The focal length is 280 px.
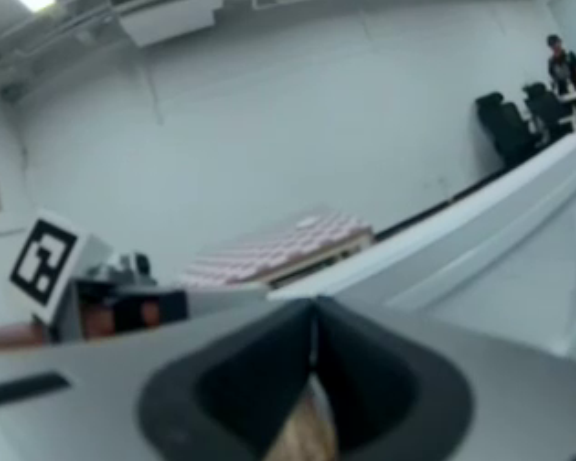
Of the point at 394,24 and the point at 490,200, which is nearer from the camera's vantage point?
the point at 490,200

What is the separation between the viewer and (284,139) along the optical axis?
2786mm

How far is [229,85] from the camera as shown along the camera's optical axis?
265.5 cm

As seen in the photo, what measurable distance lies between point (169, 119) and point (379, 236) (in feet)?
8.607

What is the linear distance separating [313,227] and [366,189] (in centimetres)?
166.2

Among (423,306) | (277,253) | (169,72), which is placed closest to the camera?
(423,306)

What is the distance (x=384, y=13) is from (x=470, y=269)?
3.828m

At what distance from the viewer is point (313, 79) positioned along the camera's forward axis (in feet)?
8.892

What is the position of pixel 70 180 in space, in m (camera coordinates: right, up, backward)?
(-2.450, 0.443, -2.668)

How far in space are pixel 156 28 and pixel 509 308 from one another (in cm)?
315.5

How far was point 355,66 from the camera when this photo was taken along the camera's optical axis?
271.8cm

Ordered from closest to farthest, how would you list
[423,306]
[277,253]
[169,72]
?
1. [423,306]
2. [277,253]
3. [169,72]

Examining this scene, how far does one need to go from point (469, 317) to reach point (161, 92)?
10.612ft

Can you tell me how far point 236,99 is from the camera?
2685 millimetres

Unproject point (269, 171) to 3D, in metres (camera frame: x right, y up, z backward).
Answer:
(-0.195, 0.612, -2.821)

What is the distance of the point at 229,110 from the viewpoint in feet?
8.850

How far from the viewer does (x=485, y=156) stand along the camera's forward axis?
9.806 ft

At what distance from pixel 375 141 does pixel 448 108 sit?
114.1 cm

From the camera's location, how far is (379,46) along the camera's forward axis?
2.699 metres

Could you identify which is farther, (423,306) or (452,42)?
(452,42)

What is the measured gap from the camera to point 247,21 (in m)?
2.549

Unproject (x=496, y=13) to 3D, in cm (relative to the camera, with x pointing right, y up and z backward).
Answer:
(327.2, 321.2, -271.9)

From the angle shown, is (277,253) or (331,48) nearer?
(277,253)
